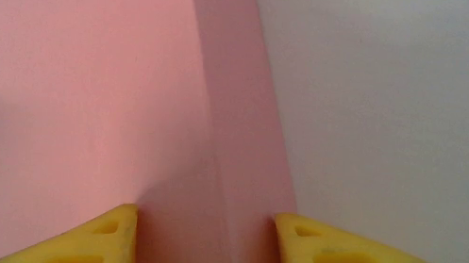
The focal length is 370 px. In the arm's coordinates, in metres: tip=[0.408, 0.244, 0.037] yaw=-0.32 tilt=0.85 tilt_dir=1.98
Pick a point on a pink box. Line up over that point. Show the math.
Pink box: at (126, 91)
Spot straight below the gripper: (204, 228)
Gap right in the picture ≈ -0.013 m
Gap up in the picture ≈ 0.035 m
Picture right, in the arm's axes = (cos(yaw), sin(yaw)) = (cos(-0.32), sin(-0.32)) = (0.949, -0.315)
Picture up, in the arm's axes = (-sin(yaw), cos(yaw)) = (0.315, 0.949)
Move = gap right × picture right + gap up × picture up = -0.013 × (0.949, -0.315) + 0.035 × (0.315, 0.949) = (-0.001, 0.037) m
Target = tip + move = (0.408, 0.244) + (-0.001, 0.037) = (0.407, 0.281) m
Distance to move = √((-0.001)² + 0.037²) = 0.037 m
Lined up before the move (within 0.02 m)? 0.037 ≥ 0.02, so no
